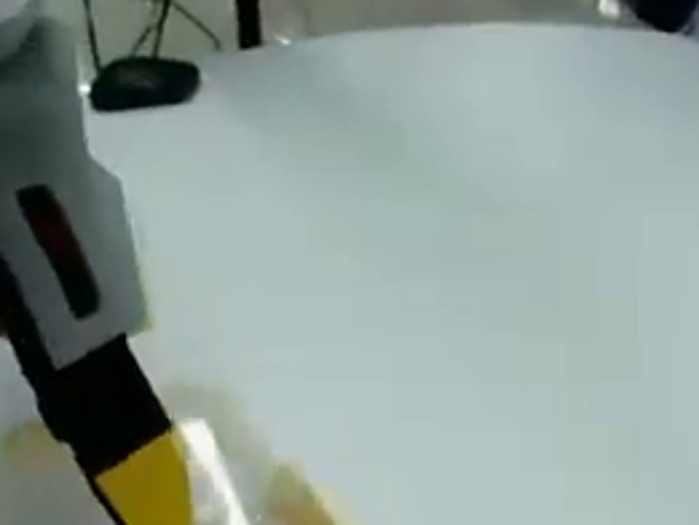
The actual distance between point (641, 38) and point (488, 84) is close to seventeen inches.
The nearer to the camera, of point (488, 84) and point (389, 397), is point (389, 397).
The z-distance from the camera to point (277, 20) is one hundred two inches.
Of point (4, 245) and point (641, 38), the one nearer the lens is point (4, 245).
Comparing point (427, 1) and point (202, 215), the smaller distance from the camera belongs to point (202, 215).
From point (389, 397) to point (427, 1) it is one hundred twenty-four inches.
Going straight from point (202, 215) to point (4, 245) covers eleven inches.
